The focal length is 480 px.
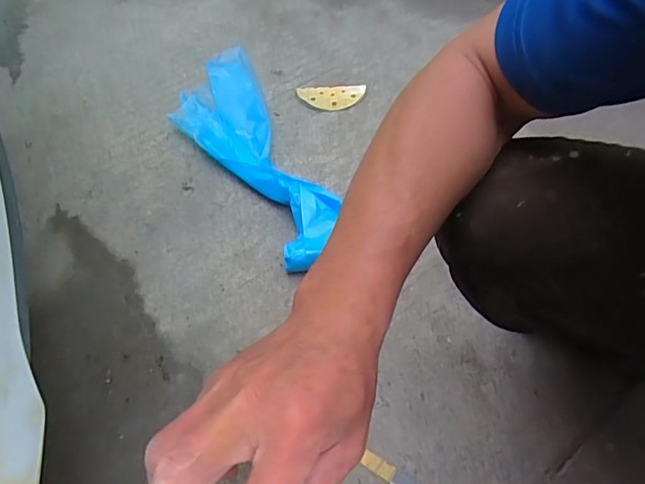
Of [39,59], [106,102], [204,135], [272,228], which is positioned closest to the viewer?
[272,228]

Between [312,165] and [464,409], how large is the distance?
1.615ft

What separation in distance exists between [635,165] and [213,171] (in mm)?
655

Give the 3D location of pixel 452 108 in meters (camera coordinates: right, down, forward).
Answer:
(0.086, -0.088, 0.316)

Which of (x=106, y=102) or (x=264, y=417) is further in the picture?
(x=106, y=102)

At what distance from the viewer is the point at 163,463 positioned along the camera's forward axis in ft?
0.642

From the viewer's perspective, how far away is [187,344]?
0.662 meters

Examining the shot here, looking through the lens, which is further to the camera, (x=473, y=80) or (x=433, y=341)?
(x=433, y=341)

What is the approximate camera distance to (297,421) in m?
0.209

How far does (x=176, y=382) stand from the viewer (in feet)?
2.075

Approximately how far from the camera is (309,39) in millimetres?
1170

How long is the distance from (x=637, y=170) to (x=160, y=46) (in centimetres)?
100.7

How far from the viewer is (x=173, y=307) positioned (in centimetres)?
70.0

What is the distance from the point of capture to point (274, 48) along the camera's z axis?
114.5 cm

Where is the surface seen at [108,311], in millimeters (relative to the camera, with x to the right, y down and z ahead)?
(-310, 101, 690)

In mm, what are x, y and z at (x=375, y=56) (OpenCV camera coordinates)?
(123, -431, 1110)

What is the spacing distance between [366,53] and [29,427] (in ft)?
3.352

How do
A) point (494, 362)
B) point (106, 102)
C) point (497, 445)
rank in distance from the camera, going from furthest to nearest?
point (106, 102) → point (494, 362) → point (497, 445)

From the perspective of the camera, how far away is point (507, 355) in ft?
2.112

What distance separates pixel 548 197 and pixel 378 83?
0.794 m

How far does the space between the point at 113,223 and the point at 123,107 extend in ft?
0.991

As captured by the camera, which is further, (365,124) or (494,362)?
(365,124)

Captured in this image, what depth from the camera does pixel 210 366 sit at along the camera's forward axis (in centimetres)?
64.6
